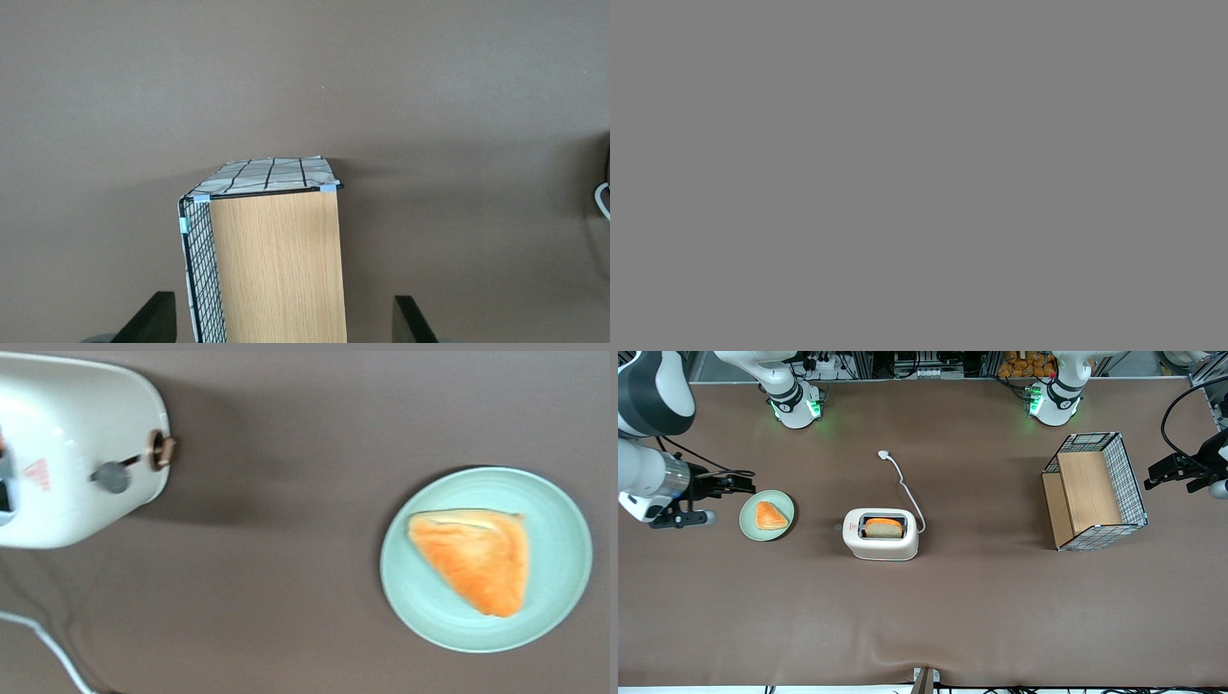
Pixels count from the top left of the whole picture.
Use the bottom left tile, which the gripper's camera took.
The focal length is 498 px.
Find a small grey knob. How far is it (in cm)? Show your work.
Position in the image: (109, 477)
Edge pixels: (99, 466), (127, 487)
Size in pixels = √((127 - 99)² + (487 - 466)²) = 35 px
Real size ≈ 2.5 cm
Depth = focal length · real size / size in pixels = 498 · 2.5 / 35 = 35.6 cm
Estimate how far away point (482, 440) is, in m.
0.462
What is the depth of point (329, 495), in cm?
50.1
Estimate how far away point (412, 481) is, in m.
0.485
